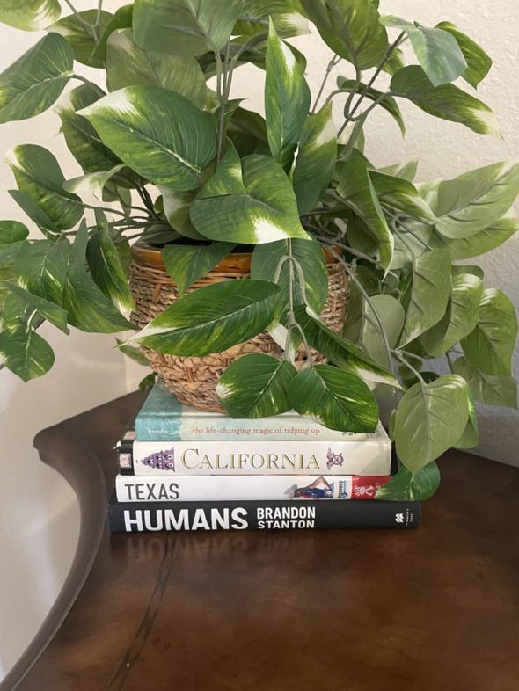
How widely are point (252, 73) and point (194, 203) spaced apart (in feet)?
1.99

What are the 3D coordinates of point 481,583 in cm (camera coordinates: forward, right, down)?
(53, 19, 20)

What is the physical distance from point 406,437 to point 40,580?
0.85 metres

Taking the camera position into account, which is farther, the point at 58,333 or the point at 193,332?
the point at 58,333

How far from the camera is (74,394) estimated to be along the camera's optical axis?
1.08 metres

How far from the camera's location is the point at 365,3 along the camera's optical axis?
1.43ft

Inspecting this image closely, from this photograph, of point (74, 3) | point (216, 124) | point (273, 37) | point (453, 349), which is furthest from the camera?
point (74, 3)

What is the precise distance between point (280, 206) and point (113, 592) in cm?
34

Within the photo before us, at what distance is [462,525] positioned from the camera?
617mm

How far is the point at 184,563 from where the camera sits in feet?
1.80

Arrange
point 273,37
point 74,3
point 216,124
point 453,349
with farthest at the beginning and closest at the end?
point 74,3
point 453,349
point 216,124
point 273,37

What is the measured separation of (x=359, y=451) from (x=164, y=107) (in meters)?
0.35

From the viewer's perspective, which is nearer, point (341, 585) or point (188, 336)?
point (188, 336)

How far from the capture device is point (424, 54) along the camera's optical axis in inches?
14.4

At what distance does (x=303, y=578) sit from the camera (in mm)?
528

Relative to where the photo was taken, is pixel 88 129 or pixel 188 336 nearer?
pixel 188 336

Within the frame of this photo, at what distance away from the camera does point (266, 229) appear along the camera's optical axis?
0.40m

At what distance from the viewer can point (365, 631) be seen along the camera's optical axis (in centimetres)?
47

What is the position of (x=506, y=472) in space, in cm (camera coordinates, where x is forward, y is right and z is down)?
(74, 29, 15)

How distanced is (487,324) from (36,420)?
2.42 feet

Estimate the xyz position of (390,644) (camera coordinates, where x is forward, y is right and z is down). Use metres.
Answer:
(0.45, 0.09, 0.22)

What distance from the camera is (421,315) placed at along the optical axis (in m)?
0.54

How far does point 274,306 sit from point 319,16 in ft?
0.72
